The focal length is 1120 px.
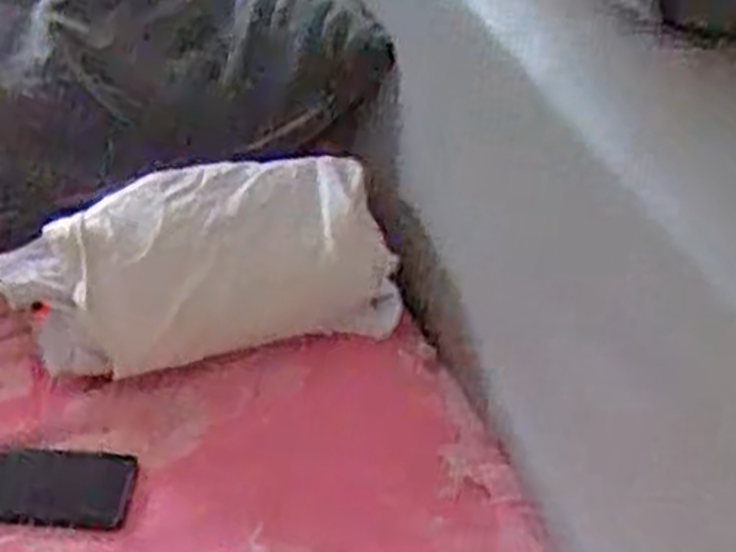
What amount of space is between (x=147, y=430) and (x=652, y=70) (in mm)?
556

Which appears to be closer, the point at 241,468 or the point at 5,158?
the point at 241,468

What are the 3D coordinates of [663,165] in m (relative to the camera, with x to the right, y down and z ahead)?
(0.283, -0.108, 1.146)

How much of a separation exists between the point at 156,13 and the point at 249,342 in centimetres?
47.4

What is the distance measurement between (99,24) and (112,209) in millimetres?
365

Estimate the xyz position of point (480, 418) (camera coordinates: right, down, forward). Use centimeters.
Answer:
(9.4, 12.2, 98.5)

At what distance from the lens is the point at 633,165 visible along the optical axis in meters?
1.164

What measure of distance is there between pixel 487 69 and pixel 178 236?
0.357m

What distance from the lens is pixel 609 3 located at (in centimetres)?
100.9

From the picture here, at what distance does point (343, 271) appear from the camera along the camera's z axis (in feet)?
3.429

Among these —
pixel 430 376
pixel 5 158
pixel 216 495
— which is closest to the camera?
pixel 216 495

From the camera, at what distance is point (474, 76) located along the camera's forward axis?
3.791 feet

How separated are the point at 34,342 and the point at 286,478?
0.264 metres

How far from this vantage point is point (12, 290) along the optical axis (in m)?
1.011

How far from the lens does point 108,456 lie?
917 mm

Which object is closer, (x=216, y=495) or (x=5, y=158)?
(x=216, y=495)

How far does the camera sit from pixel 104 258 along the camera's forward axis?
989 millimetres

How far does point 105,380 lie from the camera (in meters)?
0.965

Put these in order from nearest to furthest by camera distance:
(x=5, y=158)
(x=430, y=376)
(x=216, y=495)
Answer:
(x=216, y=495) < (x=430, y=376) < (x=5, y=158)

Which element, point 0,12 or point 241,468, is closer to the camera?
point 241,468

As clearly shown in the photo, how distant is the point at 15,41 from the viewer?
1197 mm

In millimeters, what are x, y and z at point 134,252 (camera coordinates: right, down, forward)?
(-210, -21, 995)

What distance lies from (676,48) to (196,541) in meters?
0.586
